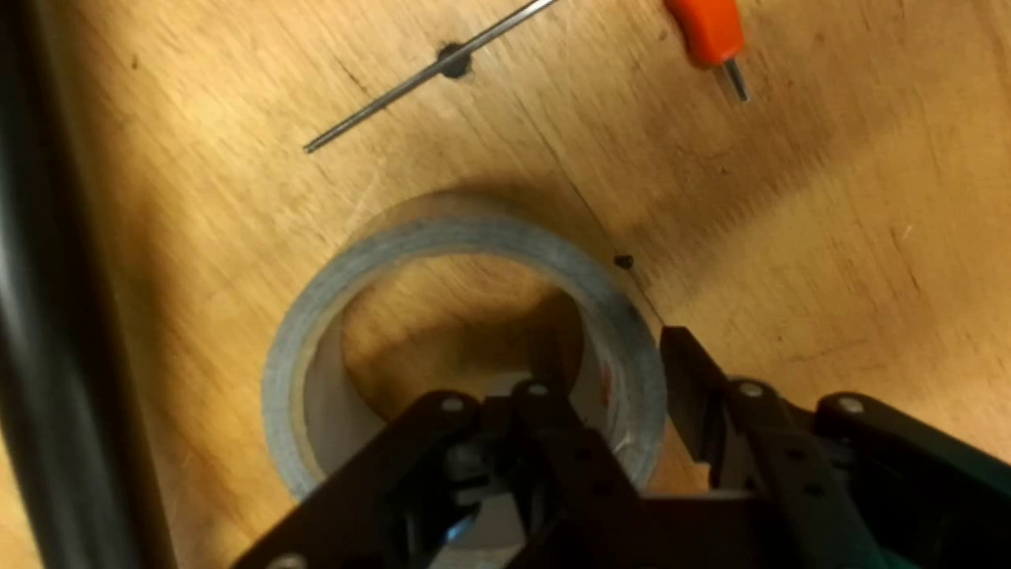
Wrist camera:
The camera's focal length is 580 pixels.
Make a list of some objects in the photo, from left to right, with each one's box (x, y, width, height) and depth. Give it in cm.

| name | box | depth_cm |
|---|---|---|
| black tube | [0, 0, 175, 569] | 14.1 |
| thin metal rod | [303, 0, 254, 153] | 16.0 |
| thin metal rod | [723, 58, 27, 44] | 16.4 |

